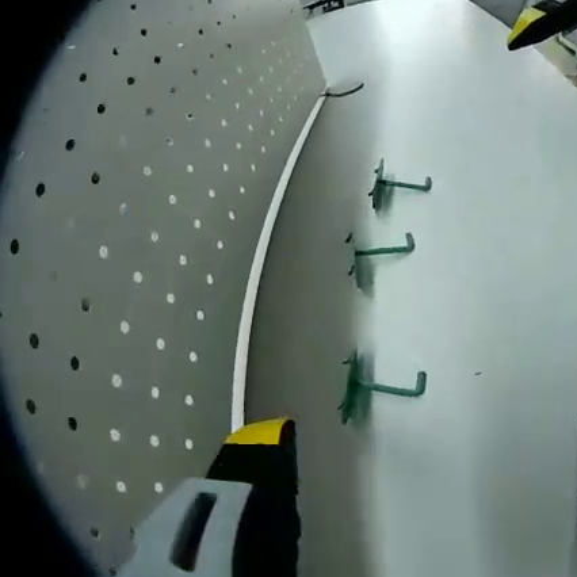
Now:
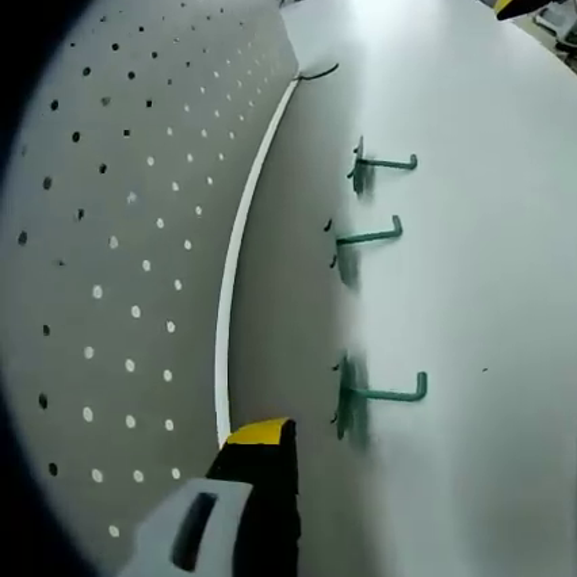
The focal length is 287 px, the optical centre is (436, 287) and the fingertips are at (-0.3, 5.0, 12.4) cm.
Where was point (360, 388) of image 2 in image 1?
[366, 381]
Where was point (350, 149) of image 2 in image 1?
[371, 169]
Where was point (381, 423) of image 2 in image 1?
[383, 414]
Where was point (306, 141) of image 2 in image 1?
[331, 159]
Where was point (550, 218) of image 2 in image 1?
[552, 240]
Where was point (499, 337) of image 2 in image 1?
[496, 345]
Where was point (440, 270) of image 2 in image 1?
[447, 282]
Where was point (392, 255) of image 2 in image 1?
[404, 267]
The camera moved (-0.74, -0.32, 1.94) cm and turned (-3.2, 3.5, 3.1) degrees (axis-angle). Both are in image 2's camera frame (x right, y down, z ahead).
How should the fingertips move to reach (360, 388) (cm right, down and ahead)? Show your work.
Same point in image 1: (366, 381)
Lens distortion: small
With the camera's turn undone = (366, 381) rotated by (3.2, -3.5, -3.1) degrees = (353, 369)
Parallax in y = 369 − 388 = -19 px
Pixels from centre = 369 − 287 = 82 px
Depth = (focal length × move down − pixels from centre × move ahead) ÷ parallax = (287 × (-0.32) − 82 × 1.94) ÷ (-19) = (-91.84 − 159.08) ÷ (-19) = -250.92 ÷ (-19) = 13.2 cm
Right of the camera ≈ -3.8 cm
Down from the camera ≈ 5.0 cm
Offset = (right, down, depth) − fingertips = (-3.8, 5.0, 13.2) − (-0.3, 5.0, 12.4) = (-3.5, 0.0, 0.8) cm
Is that point where the fingertips would close? maybe
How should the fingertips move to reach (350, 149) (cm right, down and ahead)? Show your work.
Same point in image 1: (371, 169)
Lens distortion: too large to triangulate
Depth by eye ≈ 20.4 cm
Right of the camera ≈ -6.9 cm
Down from the camera ≈ -11.1 cm
Offset = (right, down, depth) − fingertips = (-6.9, -11.1, 20.4) − (-0.3, 5.0, 12.4) = (-6.6, -16.1, 8.0) cm
Is that point where the fingertips would close? no
